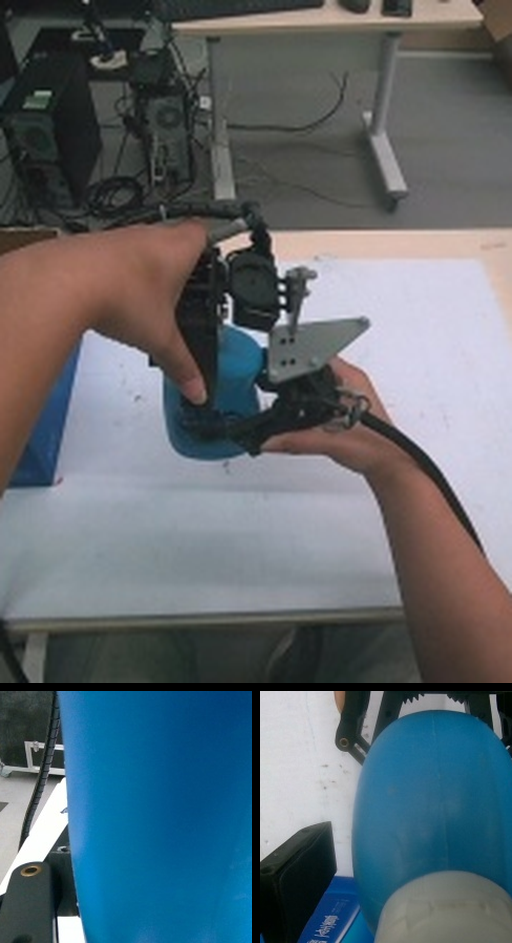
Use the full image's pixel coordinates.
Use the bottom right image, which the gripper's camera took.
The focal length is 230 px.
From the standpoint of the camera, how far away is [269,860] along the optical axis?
2.77 inches

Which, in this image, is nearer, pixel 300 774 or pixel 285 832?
pixel 300 774

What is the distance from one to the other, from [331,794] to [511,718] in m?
0.273

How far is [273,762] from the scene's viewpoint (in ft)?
1.122

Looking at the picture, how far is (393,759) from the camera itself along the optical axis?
0.070 meters

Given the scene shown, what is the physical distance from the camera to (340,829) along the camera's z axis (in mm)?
359

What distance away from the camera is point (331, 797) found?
343 millimetres

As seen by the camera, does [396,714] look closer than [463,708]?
Yes

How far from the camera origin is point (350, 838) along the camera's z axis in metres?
0.361

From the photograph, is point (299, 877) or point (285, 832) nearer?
point (299, 877)

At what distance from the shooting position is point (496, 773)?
65 millimetres

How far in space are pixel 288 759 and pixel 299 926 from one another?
30.6 centimetres

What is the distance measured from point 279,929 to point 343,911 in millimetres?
265

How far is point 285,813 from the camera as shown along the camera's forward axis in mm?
369

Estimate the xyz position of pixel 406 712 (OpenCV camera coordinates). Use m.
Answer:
(0.026, -0.128, 0.278)

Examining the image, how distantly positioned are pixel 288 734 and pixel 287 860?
300 mm

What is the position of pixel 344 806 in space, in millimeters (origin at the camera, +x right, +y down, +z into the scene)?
(-60, -15, 344)
